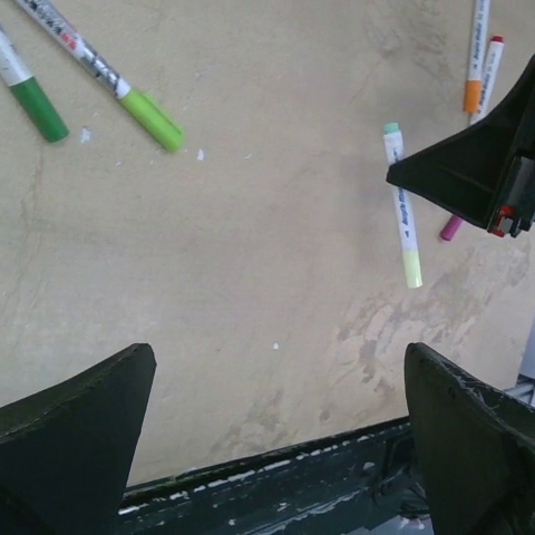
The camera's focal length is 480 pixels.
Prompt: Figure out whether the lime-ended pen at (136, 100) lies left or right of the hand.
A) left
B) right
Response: A) left

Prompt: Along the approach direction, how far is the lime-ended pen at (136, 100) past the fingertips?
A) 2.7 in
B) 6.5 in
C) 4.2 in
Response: B) 6.5 in

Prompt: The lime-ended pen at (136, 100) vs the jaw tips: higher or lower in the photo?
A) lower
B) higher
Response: B) higher

